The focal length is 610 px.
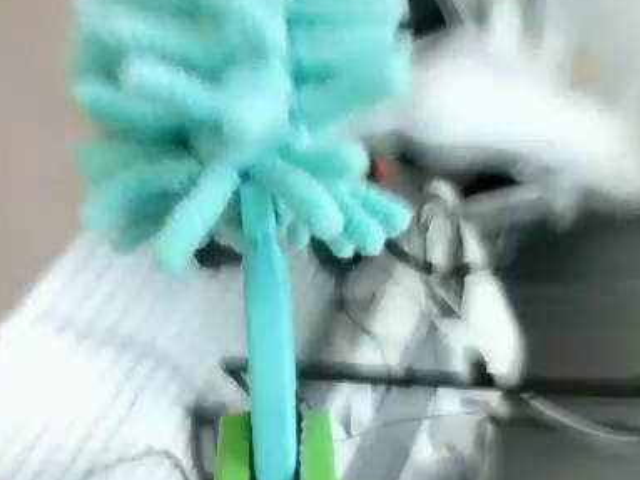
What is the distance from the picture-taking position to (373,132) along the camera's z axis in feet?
2.952

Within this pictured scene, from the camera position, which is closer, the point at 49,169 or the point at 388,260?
the point at 49,169

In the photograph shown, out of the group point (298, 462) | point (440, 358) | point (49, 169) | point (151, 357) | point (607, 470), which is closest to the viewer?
point (298, 462)

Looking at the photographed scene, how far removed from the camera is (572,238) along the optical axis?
3317 millimetres

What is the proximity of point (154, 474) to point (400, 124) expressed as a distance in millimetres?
590

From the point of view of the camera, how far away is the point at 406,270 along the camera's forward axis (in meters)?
1.156

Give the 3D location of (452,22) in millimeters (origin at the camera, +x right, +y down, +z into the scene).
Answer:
(455, -735, 1942)

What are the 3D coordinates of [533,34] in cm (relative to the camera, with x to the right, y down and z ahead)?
(87.9, -84.0, 228.5)

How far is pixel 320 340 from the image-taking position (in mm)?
1095

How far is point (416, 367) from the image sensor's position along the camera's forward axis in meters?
1.150

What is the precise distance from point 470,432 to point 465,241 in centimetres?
42.0

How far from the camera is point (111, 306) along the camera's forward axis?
768 mm

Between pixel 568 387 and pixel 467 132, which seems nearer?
pixel 568 387

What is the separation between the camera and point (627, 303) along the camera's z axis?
2744mm

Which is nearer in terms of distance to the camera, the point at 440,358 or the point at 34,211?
the point at 34,211

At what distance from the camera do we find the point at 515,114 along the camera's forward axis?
2.382ft

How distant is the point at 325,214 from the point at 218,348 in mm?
812

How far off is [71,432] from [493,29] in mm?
1827

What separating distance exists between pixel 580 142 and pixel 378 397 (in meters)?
0.570

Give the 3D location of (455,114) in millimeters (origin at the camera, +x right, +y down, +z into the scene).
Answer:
(170, -157, 736)

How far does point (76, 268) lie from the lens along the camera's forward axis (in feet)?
2.402

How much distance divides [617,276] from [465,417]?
208.2cm

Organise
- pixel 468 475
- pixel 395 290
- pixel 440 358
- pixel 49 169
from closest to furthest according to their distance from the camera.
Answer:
pixel 49 169 → pixel 468 475 → pixel 395 290 → pixel 440 358
